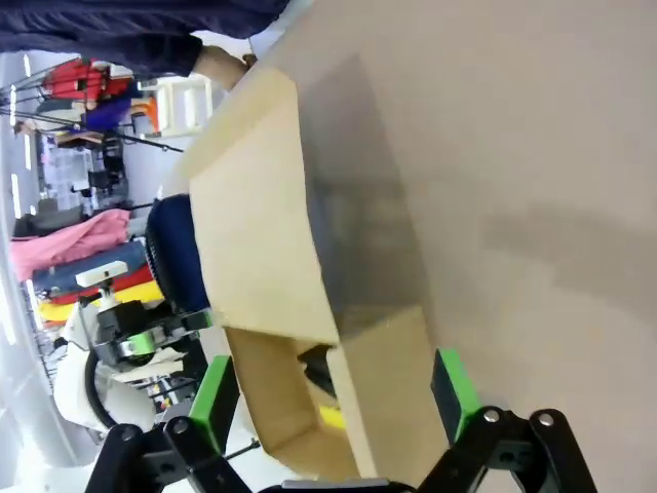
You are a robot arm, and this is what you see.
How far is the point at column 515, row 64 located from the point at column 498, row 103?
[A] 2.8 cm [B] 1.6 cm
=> A
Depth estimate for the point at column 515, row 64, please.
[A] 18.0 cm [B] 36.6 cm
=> A
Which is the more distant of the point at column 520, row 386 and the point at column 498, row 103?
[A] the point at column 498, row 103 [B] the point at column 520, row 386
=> B
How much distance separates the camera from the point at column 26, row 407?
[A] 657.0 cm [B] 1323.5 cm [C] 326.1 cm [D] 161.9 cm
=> C
